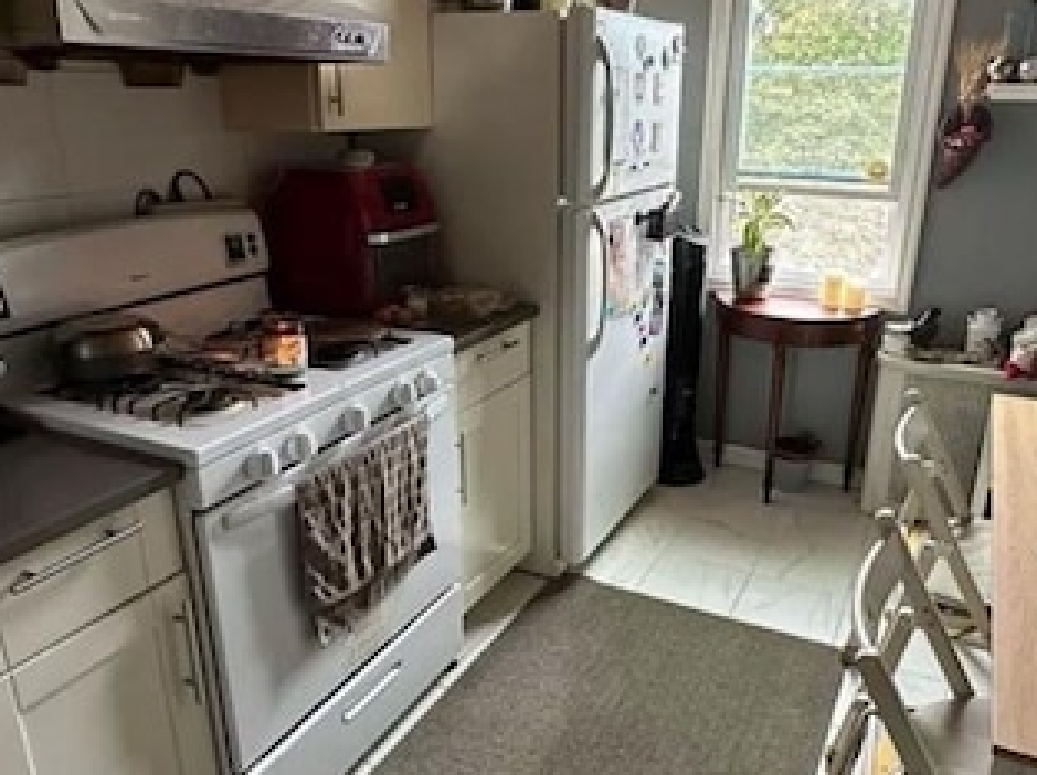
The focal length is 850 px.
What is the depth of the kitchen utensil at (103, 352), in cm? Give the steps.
Opposite edges: (54, 357), (163, 340)
Physical size ≈ 21.0 cm
Size in the image = √((163 − 54)² + (357 − 340)²) = 110 px
Distance from the camera = focal length × physical size ÷ size in the image = 850 × 21.0 ÷ 110 = 162.3 cm
